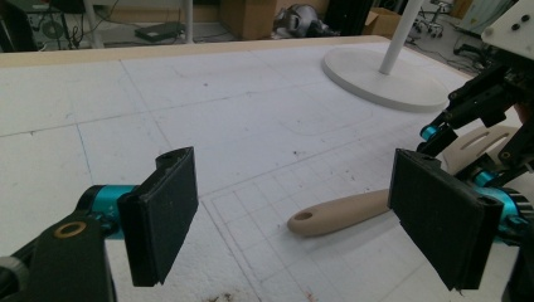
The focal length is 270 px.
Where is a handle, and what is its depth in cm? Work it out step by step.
Pixel: (340, 212)
Opposite edges: (335, 200), (343, 228)
Apparent size = √((343 - 335)² + (228 - 200)²) = 29 px
True size ≈ 2.1 cm
Distance = focal length · true size / apparent size = 270 · 2.1 / 29 = 19.6 cm
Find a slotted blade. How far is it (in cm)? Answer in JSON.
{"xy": [477, 141], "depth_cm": 27.1}
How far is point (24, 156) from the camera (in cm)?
21.4
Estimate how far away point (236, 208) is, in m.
0.209
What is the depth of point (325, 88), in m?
0.397
